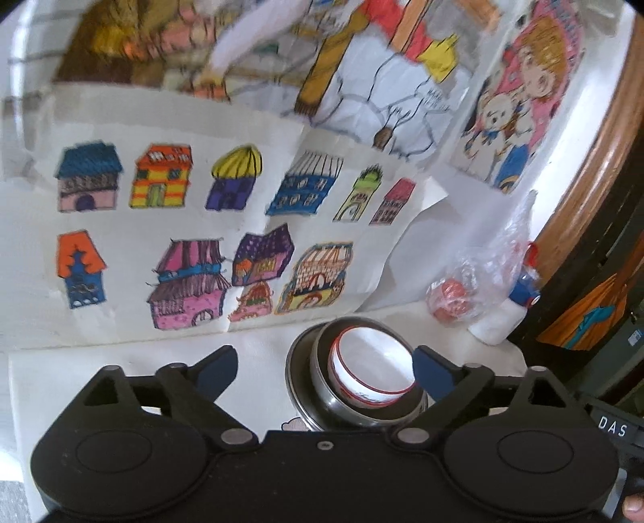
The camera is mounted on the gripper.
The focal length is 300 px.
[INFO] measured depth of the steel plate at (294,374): 10.9 inches.
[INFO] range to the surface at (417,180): 11.9 inches.
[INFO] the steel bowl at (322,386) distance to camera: 10.2 inches.
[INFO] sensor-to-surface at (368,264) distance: 14.7 inches.
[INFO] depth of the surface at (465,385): 3.2 inches.
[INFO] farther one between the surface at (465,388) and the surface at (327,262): The surface at (327,262).
